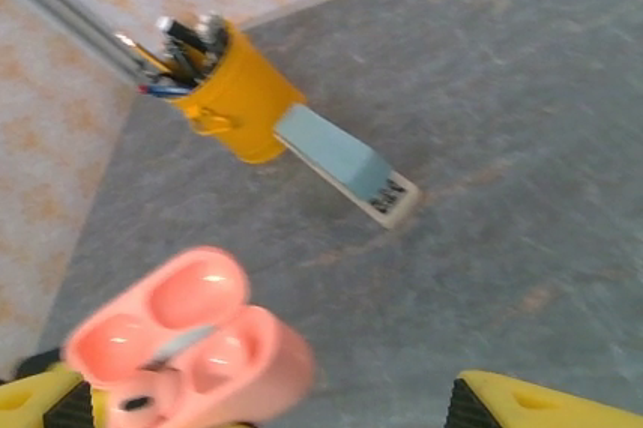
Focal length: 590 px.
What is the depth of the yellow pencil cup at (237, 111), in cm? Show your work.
Real size ≈ 8.4 cm
Endpoints: (217, 137), (272, 66)
Size in pixels = √((272 − 217)² + (137 − 66)²) = 90 px
Depth = focal length × real size ÷ size in pixels = 590 × 8.4 ÷ 90 = 55.1 cm
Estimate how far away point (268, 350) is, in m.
0.153
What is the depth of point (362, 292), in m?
0.440
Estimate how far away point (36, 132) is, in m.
0.790
